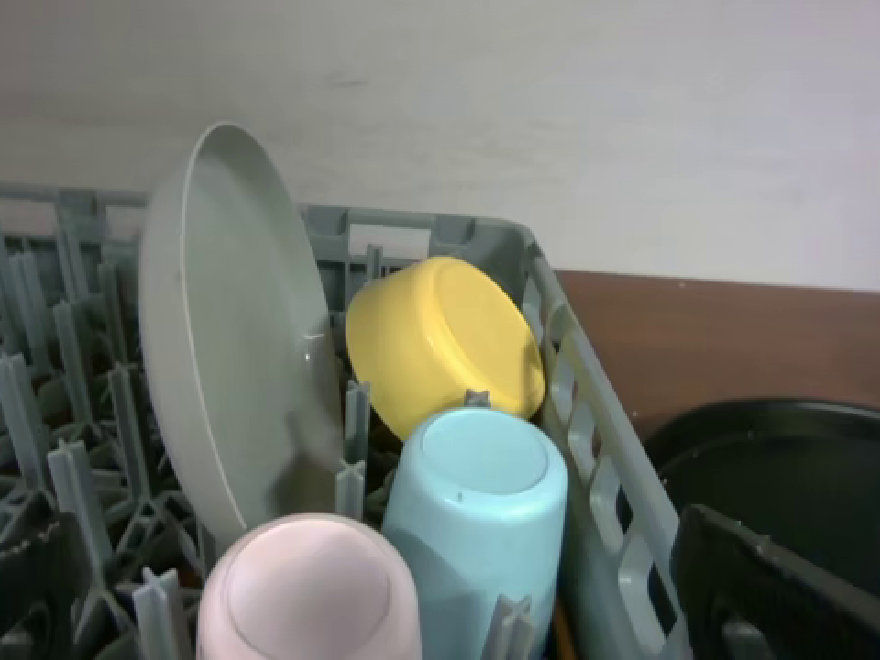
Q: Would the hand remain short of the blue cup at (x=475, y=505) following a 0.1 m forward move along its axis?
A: no
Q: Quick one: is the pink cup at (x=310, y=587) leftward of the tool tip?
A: yes
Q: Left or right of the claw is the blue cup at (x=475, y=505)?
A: right
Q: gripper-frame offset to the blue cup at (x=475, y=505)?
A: right: 30 mm, down: 60 mm and forward: 74 mm
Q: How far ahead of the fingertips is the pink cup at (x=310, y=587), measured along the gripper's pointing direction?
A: 41 mm
